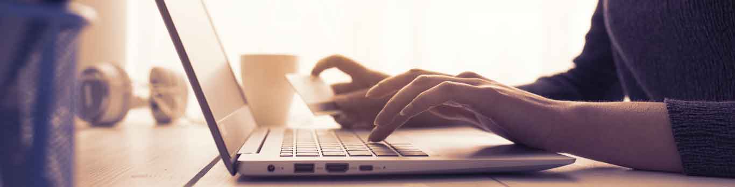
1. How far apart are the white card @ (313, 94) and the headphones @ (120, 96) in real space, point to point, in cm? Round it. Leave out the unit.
28
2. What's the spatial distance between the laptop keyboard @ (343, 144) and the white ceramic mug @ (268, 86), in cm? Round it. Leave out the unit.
37
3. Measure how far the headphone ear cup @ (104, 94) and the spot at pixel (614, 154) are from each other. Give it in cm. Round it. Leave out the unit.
68
